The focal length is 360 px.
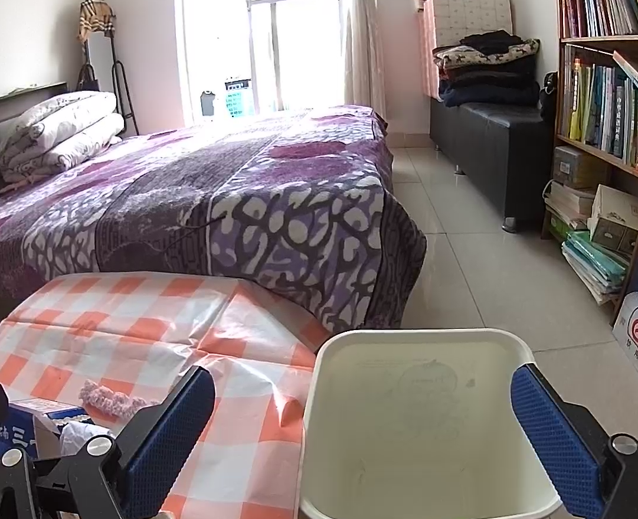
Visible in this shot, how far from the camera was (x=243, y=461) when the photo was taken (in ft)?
0.83

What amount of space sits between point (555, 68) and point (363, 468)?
1.66 m

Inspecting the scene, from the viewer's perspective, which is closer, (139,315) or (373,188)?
(139,315)

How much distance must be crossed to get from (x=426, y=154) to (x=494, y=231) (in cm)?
117.5

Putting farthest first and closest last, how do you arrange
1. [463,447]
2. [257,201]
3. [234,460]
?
[257,201]
[463,447]
[234,460]

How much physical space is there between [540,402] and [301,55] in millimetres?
2672

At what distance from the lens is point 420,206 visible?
4.576 feet

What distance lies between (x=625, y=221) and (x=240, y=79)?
257.3 centimetres

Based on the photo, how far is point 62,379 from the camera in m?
0.35

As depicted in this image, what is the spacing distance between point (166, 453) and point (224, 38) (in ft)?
9.41

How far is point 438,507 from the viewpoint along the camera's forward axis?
36.5 centimetres

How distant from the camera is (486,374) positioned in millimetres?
373

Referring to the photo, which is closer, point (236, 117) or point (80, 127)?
point (80, 127)

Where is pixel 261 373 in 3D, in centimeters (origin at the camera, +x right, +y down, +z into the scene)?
(-6.0, 11.4, 35.2)

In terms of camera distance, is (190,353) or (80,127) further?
(80,127)

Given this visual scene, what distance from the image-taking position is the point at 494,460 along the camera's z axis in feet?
1.19

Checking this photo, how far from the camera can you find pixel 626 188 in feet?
2.44

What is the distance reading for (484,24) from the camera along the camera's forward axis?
1.50 metres

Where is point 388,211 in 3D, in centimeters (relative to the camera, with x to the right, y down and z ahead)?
(10.7, -7.5, 55.9)

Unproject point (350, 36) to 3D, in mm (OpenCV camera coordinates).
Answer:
(163, -1447, 2038)

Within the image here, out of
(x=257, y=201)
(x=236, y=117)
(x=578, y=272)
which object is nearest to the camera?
(x=257, y=201)

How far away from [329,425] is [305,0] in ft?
8.67

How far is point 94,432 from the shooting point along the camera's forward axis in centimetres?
23.6
